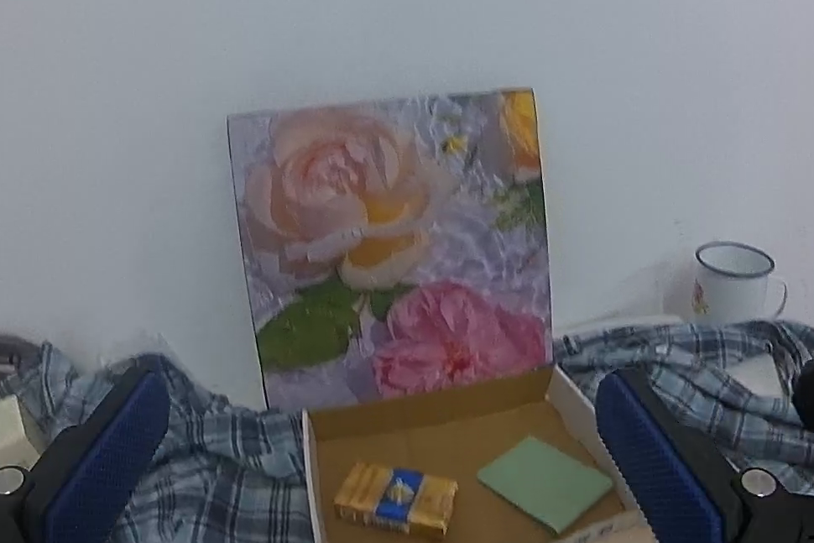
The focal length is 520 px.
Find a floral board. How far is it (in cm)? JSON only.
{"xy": [390, 225], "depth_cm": 47.6}
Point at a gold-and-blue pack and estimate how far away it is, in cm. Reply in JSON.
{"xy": [409, 501], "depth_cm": 34.1}
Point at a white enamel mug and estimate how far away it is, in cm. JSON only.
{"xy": [730, 289], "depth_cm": 48.4}
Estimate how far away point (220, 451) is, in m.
0.395
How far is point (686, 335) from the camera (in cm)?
48.6
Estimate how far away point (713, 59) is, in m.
0.534
